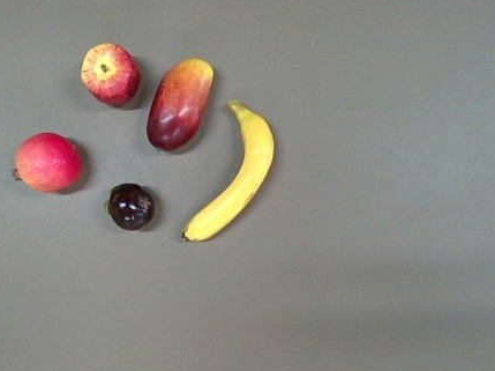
[INFO] width of the apple: 72 mm
[INFO] camera depth of the banana: 562 mm
[INFO] the apple camera distance: 538 mm
